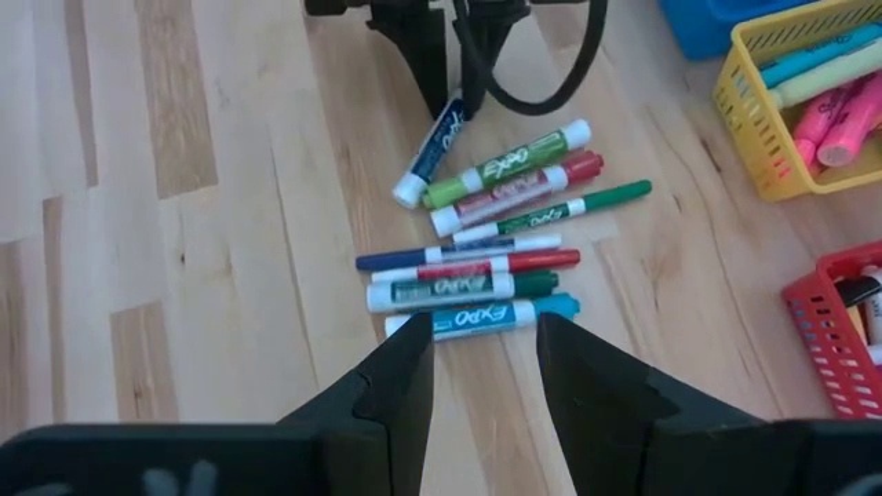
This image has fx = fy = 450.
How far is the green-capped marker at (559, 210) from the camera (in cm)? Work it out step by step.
Actual span ≈ 13.5 cm
Endpoints: (453, 239), (650, 186)
Apparent span = √((650 − 453)² + (239 − 186)²) = 204 px
Distance from the camera = focal length × actual span / apparent span = 450 × 13.5 / 204 = 29.8 cm
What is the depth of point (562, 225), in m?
0.304
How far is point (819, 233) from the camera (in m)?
0.292
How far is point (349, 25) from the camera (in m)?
0.353
